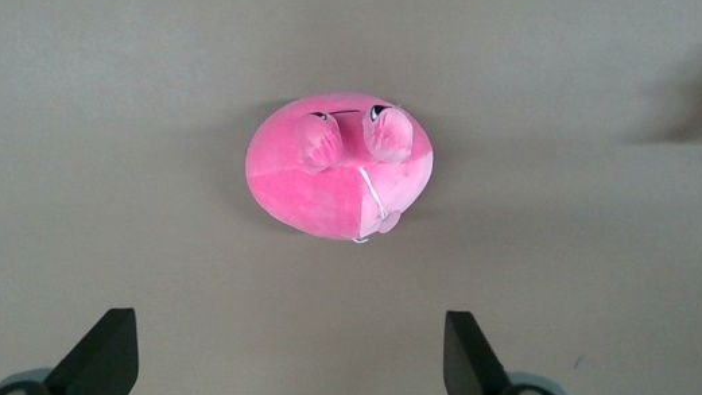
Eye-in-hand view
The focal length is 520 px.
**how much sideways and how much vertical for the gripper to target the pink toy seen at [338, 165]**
23 mm to the right / 18 mm up

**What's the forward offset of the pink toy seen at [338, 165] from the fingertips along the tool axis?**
302 mm

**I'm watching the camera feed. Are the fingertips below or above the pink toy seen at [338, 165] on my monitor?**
below

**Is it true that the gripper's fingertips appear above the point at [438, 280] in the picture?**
no

